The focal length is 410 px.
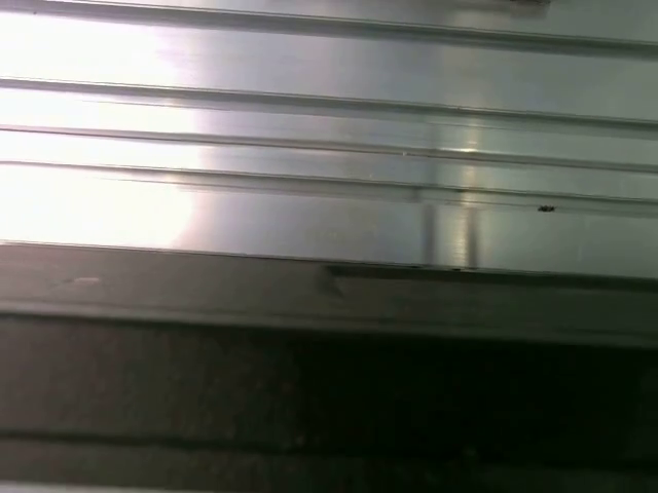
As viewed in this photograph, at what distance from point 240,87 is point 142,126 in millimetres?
53

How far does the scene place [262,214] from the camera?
8.26 inches

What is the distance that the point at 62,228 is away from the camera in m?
0.206

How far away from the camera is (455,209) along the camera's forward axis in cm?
21.3

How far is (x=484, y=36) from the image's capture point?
0.203 metres

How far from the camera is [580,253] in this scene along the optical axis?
8.50 inches

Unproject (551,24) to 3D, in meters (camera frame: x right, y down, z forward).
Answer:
(0.113, -0.114, 0.203)

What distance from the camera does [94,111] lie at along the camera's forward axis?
0.662ft

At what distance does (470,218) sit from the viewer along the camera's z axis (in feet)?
0.700

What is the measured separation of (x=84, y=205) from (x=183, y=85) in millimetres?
79

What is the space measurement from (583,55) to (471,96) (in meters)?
0.062

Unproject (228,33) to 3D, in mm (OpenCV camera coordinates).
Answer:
(-48, -107, 199)

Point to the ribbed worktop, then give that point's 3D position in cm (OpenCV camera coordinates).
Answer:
(309,134), at (-0.8, -5.9, 20.5)

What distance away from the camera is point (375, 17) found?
7.82 inches

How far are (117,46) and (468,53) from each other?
0.174 meters
